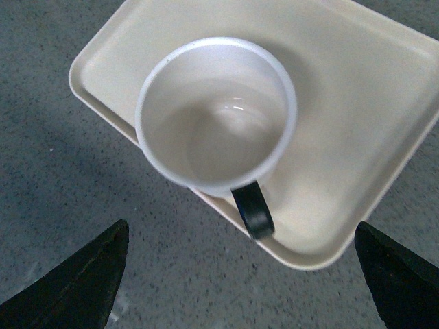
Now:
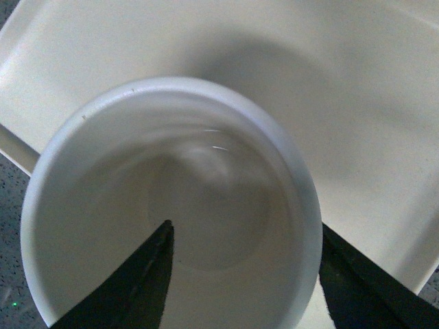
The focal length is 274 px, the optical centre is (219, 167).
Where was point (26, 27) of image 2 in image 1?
[115, 31]
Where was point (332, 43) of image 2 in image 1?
[311, 46]
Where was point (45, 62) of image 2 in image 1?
[125, 53]
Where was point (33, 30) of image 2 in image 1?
[119, 33]
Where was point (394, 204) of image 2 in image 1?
[349, 144]
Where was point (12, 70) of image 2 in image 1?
[102, 57]
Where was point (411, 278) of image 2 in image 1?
[359, 191]
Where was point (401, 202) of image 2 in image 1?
[354, 143]
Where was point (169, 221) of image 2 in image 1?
on the gripper
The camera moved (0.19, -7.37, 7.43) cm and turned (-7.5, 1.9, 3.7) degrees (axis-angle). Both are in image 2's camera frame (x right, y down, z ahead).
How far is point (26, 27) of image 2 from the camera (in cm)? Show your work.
In image 1: (115, 31)
Lens distortion: small
With the camera's turn undone = (115, 31) rotated by (7.5, -1.9, -3.7) degrees = (85, -11)
Shift in x = 85 - 26 = 59 px
Pixels from centre = 85 - 219 = -134 px
Depth = (focal length · move right - pixels from centre · move ahead) / shift = (274 · 0.19 - (-134) · 7.43) / 59 = (52.06 - (-995.62)) / 59 = 1047.68 / 59 = 17.8 cm
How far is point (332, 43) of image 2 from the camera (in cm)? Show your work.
In image 1: (311, 46)
Lens distortion: small
With the camera's turn undone = (311, 46) rotated by (7.5, -1.9, -3.7) degrees = (298, -4)
Shift in y = -4 - 43 = -47 px
Pixels from centre = -4 - 167 = -171 px
Depth = (focal length · move down - pixels from centre · move ahead) / shift = (274 · (-7.37) - (-171) · 7.43) / (-47) = (-2019.38 - (-1270.53)) / (-47) = -748.85 / (-47) = 15.9 cm
